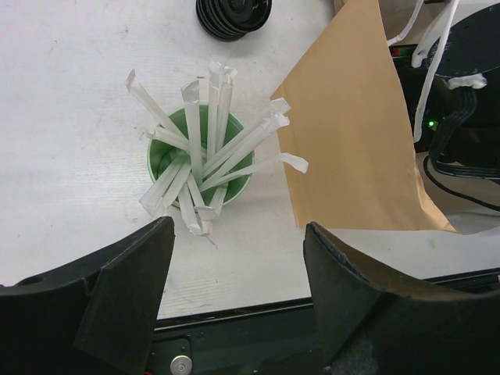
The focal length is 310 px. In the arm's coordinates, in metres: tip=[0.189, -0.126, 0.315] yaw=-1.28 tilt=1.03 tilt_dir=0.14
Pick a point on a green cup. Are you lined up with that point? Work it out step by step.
Green cup: at (160, 152)
Where the gripper would land if lowered straight down: (211, 227)
Offset right in the picture ≈ -0.047 m
Offset up in the picture ≈ 0.080 m
Picture right, in the arm's axes = (cos(yaw), sin(yaw)) = (cos(-1.28), sin(-1.28)) = (0.287, -0.958)
Picture up, in the arm's axes = (-sin(yaw), cos(yaw)) = (0.958, 0.287)
Move = offset right × picture right + offset up × picture up = -0.047 × (0.287, -0.958) + 0.080 × (0.958, 0.287) = (0.063, 0.068) m
Goal = tip + move = (0.189, -0.126) + (0.063, 0.068) = (0.252, -0.058) m
Length of the move = √(0.063² + 0.068²) = 0.093 m
Lined up (within 0.02 m)? 0.093 ≥ 0.02, so no
